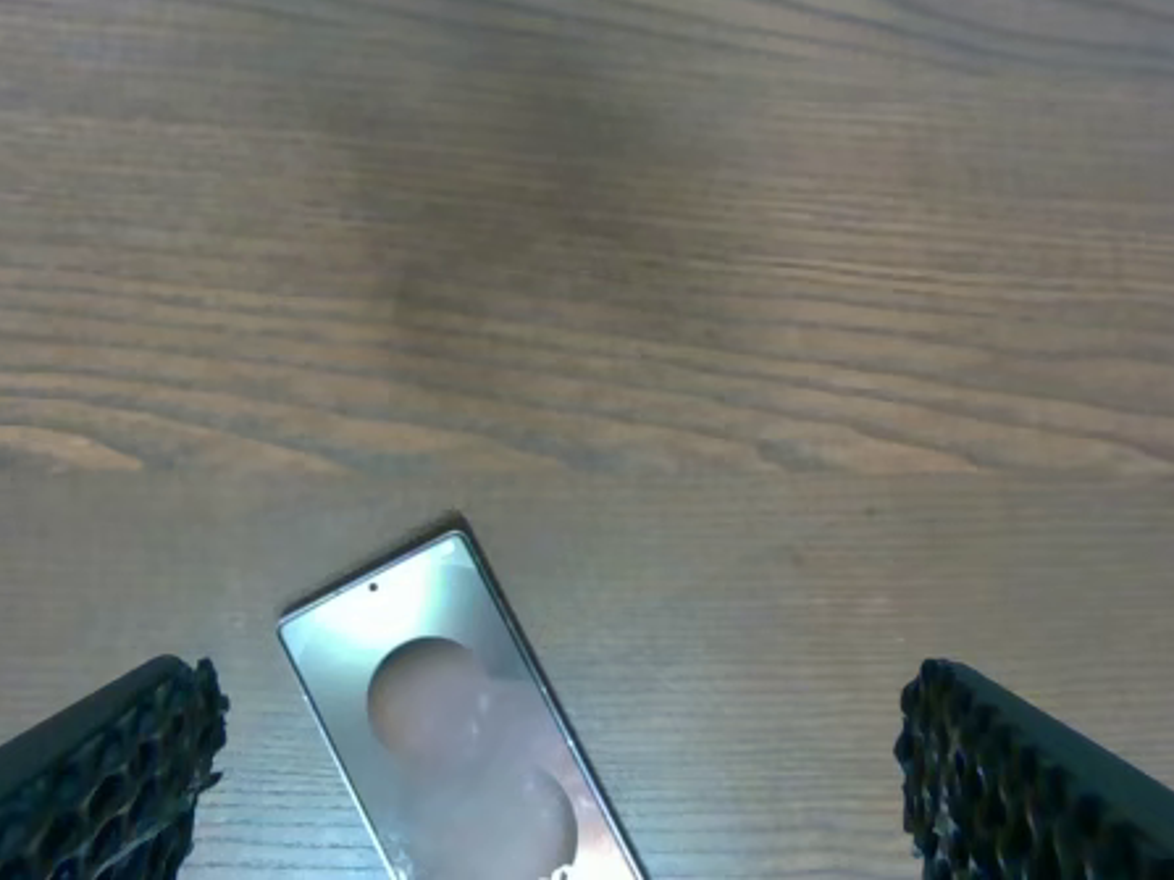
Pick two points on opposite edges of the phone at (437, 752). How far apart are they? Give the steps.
Actual span ≈ 8.0 cm
Edges: (353, 795), (553, 695)
Span in pixels = √((553 - 353)² + (795 - 695)²) = 224 px
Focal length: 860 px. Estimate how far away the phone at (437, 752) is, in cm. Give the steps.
Distance = focal length · actual span / span in pixels = 860 · 8.0 / 224 = 30.7 cm
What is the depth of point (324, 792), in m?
0.31
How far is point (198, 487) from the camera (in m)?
0.32
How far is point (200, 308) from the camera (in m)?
0.33
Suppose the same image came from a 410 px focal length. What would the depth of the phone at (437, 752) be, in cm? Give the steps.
Distance = focal length · actual span / span in pixels = 410 · 8.0 / 224 = 14.6 cm
